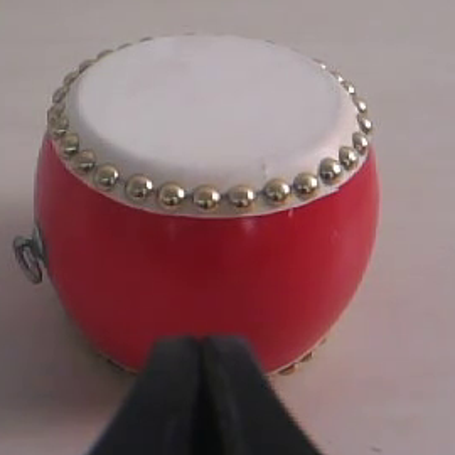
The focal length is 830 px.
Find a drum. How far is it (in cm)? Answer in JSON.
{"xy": [209, 214], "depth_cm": 27.4}
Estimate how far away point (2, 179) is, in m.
0.450
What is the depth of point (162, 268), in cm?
28.4
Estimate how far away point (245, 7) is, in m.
0.638
